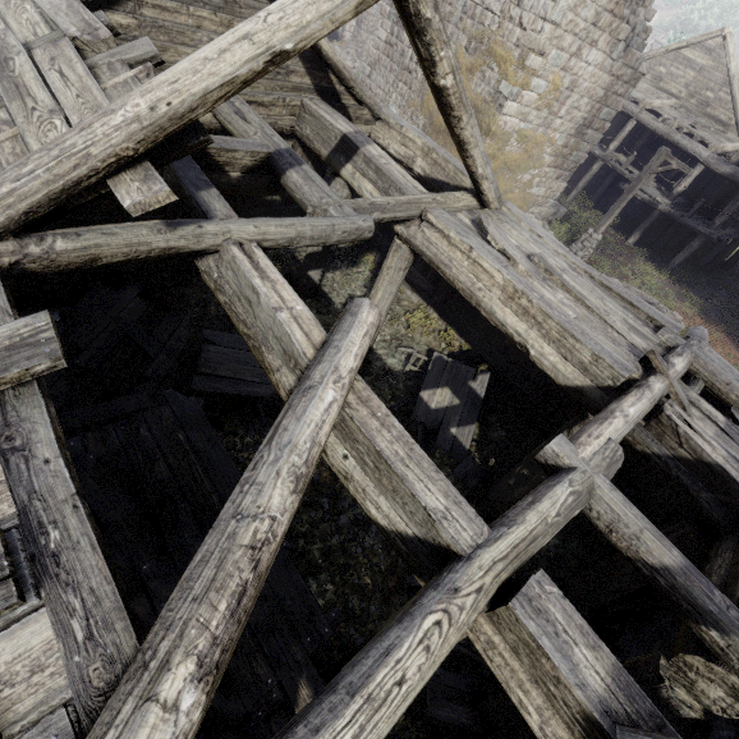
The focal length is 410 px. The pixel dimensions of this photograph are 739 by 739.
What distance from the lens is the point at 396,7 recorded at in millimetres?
4601

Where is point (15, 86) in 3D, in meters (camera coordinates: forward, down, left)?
(4.35, -3.04, 3.80)

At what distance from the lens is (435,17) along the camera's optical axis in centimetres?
472

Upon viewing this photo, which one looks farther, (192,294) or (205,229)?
(192,294)

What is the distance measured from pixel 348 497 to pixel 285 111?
863 cm

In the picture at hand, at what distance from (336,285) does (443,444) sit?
5565 mm

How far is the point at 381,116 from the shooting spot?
1070cm

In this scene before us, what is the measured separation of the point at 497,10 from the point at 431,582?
1680 cm

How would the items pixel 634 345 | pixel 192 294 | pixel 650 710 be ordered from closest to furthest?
1. pixel 650 710
2. pixel 634 345
3. pixel 192 294

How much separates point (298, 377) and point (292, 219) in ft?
8.29

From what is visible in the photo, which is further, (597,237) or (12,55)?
(597,237)

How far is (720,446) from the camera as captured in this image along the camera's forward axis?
5.44m

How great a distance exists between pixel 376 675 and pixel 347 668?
0.22 m

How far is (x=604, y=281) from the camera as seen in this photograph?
782cm

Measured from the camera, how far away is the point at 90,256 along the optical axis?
4.13 m

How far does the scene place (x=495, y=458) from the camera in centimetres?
947

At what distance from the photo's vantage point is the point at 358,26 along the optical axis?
29461 millimetres

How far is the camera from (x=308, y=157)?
35.0 ft

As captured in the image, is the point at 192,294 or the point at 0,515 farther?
the point at 192,294

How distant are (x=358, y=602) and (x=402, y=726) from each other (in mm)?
1817

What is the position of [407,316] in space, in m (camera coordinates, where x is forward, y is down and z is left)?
(11.51, -1.49, -1.05)

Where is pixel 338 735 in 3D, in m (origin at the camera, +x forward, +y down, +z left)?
(2.18, 1.94, 0.17)

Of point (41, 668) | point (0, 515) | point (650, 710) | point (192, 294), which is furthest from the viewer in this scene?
point (192, 294)
